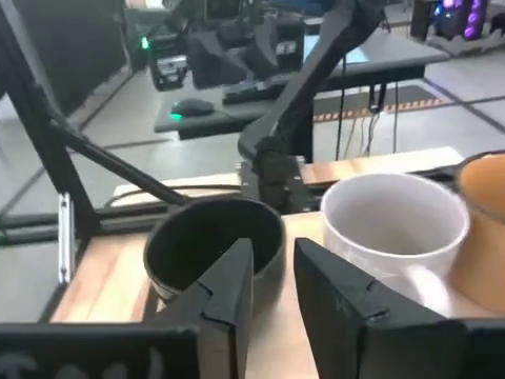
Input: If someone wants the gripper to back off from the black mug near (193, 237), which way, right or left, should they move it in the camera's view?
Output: Right
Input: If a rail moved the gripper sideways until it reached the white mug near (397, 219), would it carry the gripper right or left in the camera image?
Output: Right
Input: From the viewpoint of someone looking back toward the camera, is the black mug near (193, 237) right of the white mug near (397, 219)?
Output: Yes
